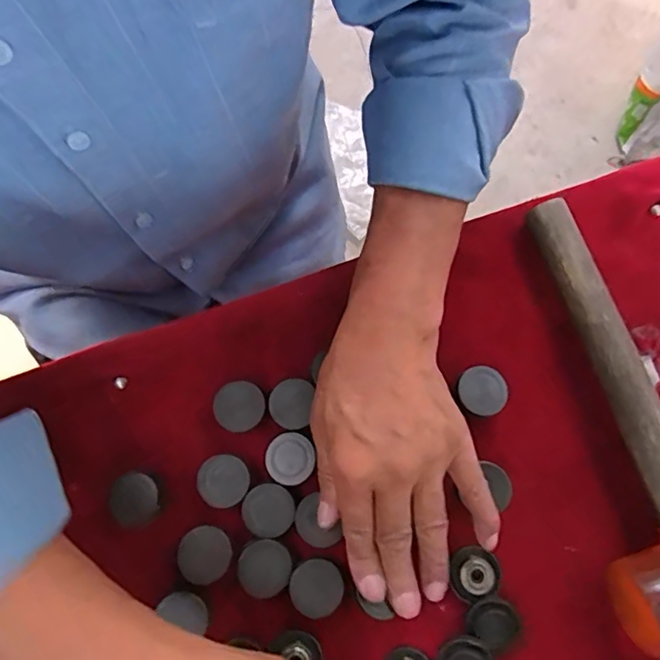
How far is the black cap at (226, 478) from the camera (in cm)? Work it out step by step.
Edges: (223, 454), (223, 508)
True span ≈ 3.4 cm
Span in the image = 508 - 454 = 54 px
Focal length ≈ 530 px
Distance from the camera = focal length × true span / span in the image = 530 × 3.4 / 54 = 33.4 cm
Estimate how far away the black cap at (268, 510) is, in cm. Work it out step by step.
Edges: (268, 483), (268, 538)
True span ≈ 3.4 cm
Span in the image = 538 - 483 = 55 px
Distance from the camera = focal length × true span / span in the image = 530 × 3.4 / 55 = 32.8 cm
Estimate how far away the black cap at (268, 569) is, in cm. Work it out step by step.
Edges: (264, 539), (264, 599)
True span ≈ 3.6 cm
Span in the image = 599 - 539 = 60 px
Distance from the camera = focal length × true span / span in the image = 530 × 3.6 / 60 = 31.8 cm
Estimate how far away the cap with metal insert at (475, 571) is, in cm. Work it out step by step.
Edges: (471, 545), (471, 604)
True span ≈ 3.6 cm
Span in the image = 604 - 545 = 59 px
Distance from the camera = focal length × true span / span in the image = 530 × 3.6 / 59 = 32.3 cm
